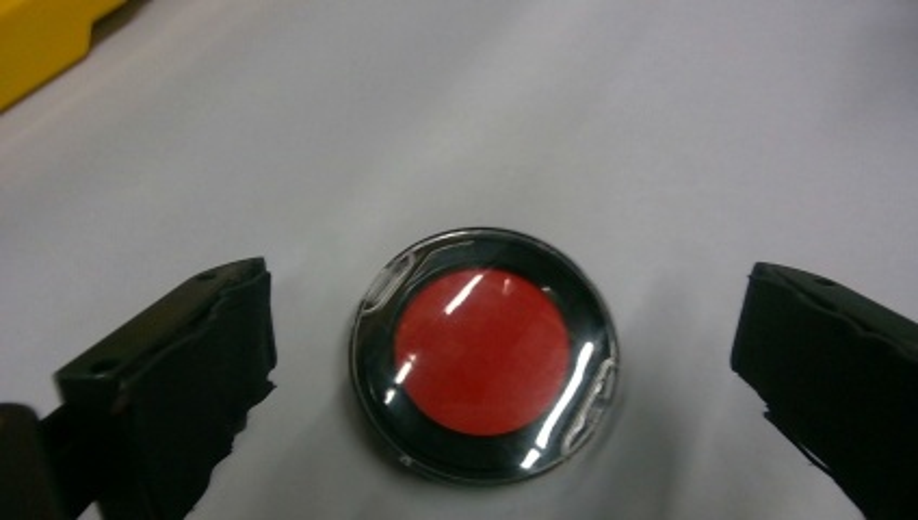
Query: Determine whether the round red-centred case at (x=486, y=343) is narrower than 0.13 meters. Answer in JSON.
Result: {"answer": true}
